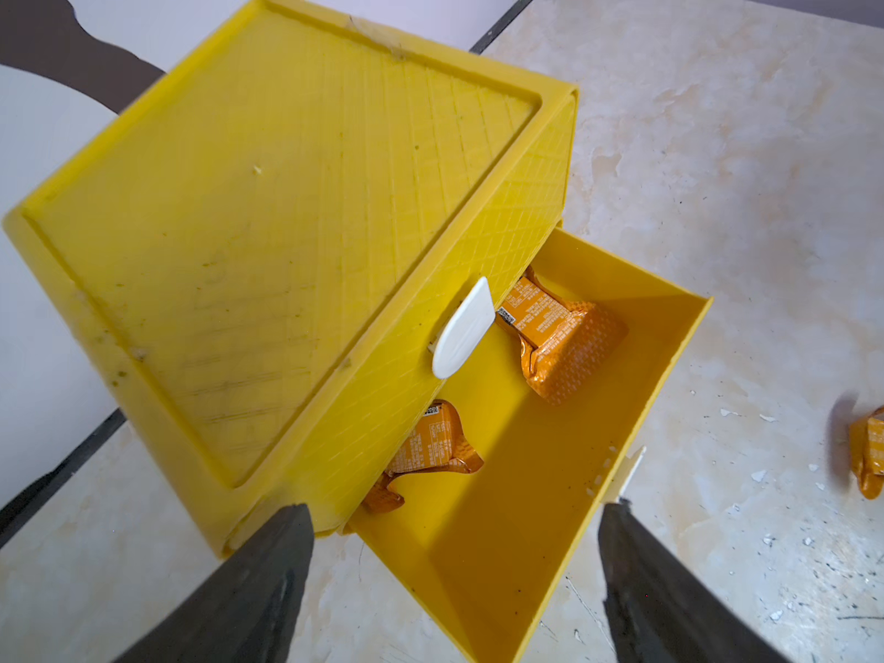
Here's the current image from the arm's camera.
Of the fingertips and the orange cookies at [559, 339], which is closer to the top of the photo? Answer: The orange cookies at [559, 339].
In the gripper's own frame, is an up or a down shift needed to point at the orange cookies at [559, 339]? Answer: Down.
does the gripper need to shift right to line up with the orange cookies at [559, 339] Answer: Yes.
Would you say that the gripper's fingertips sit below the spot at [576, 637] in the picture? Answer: No.
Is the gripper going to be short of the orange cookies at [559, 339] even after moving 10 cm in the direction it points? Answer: Yes.
